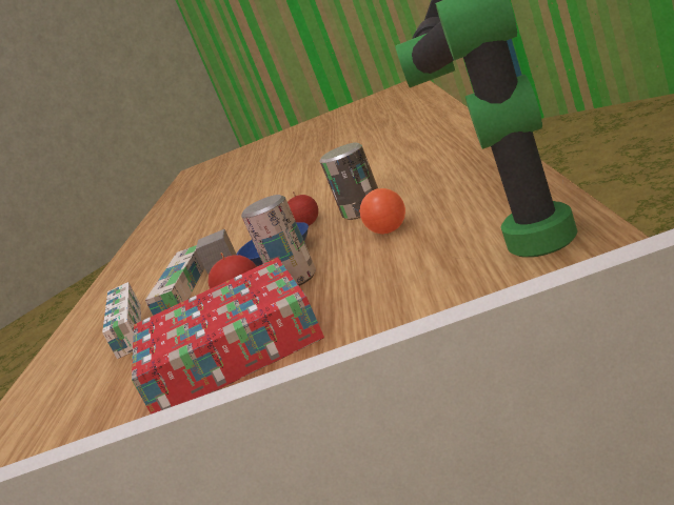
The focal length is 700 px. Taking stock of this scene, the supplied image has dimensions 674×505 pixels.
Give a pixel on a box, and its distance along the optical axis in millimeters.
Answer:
[176, 281], 1077 millimeters

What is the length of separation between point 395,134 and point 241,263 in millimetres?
762

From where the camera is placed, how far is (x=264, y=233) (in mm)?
937

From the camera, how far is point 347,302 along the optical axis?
33.82 inches

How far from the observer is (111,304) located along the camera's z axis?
1067 mm

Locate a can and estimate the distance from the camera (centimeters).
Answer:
[349, 178], 111.6 centimeters

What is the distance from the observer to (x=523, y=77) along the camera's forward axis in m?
0.73

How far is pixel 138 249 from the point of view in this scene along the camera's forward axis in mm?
1538

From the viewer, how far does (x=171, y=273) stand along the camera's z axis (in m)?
1.13

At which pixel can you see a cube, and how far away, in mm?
(214, 248), 1163 mm

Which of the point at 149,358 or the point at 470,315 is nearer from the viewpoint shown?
the point at 470,315

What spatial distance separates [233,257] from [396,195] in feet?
0.82

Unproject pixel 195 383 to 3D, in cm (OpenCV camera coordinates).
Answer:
(-15.7, 14.5, 76.5)

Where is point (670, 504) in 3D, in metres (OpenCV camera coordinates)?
(0.228, 0.172, 0.482)

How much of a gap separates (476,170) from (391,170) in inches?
9.23

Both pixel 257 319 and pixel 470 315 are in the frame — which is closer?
pixel 470 315

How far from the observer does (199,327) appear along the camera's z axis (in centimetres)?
80.7

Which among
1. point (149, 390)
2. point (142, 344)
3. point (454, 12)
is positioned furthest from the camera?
point (142, 344)

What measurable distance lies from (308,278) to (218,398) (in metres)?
0.52

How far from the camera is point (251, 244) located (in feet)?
3.78
